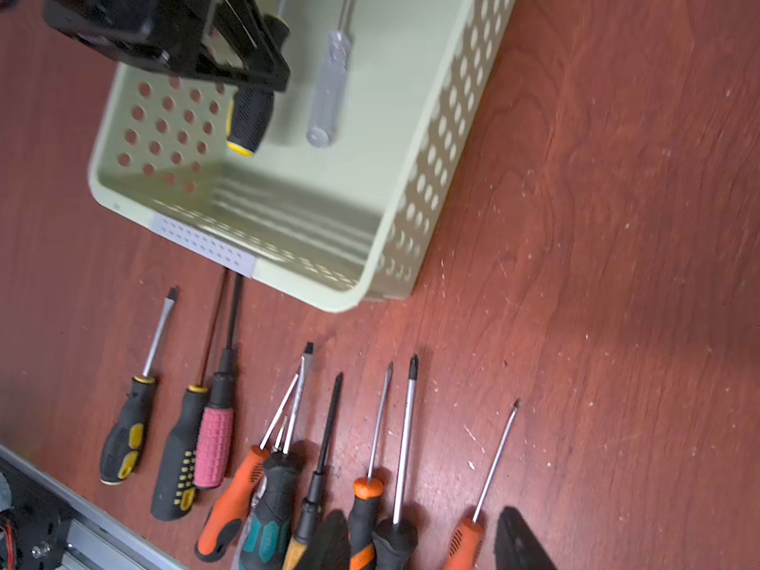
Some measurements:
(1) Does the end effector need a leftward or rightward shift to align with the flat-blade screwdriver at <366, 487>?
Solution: left
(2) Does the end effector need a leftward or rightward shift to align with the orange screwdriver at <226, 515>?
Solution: left
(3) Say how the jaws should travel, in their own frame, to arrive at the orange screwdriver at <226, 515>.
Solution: 14.9 cm to the left, 15.6 cm down and 12.4 cm forward
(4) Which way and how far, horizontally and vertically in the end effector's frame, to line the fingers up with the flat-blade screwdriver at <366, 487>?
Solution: 4.3 cm to the left and 11.6 cm down
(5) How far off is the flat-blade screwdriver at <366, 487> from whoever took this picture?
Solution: about 24.9 cm
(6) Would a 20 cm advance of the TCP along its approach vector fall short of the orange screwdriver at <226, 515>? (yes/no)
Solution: no
